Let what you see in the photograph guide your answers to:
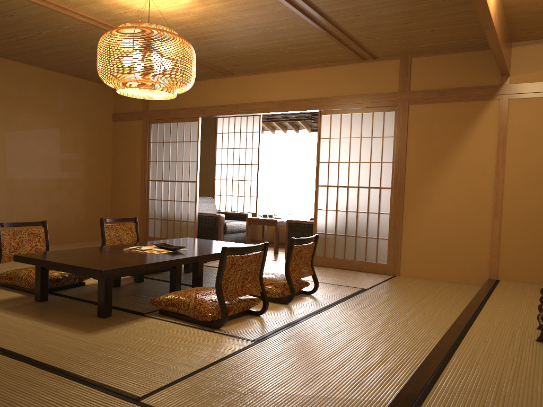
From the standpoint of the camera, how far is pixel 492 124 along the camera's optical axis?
4.84 m

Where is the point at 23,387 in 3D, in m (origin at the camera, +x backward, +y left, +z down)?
(-2.09, 1.10, 0.77)

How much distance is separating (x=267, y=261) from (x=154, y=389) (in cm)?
398

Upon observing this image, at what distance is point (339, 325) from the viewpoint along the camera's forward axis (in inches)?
129

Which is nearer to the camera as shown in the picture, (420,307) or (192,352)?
(192,352)

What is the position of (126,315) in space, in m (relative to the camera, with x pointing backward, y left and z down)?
(-3.31, 1.02, 0.72)

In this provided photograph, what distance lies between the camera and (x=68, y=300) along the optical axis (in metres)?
3.65

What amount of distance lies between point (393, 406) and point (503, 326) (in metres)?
1.62

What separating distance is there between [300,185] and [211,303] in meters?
11.7

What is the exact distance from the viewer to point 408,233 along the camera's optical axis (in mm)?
5297

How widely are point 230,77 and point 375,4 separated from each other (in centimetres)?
295

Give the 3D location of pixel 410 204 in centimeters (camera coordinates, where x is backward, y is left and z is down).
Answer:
(-528, -156, -9)

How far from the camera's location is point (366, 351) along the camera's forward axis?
9.03 feet

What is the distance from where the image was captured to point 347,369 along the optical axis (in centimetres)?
246

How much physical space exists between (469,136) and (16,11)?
4640mm

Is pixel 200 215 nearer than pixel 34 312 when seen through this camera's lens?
No

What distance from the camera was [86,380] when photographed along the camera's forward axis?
2.19m

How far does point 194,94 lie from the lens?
22.4ft

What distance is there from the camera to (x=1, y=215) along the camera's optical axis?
245 inches

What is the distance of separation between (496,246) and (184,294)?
10.8 ft

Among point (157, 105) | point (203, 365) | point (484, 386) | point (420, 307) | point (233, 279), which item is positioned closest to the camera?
point (484, 386)

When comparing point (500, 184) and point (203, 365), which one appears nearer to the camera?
point (203, 365)

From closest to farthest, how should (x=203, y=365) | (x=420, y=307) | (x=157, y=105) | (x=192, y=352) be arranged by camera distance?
(x=203, y=365) → (x=192, y=352) → (x=420, y=307) → (x=157, y=105)
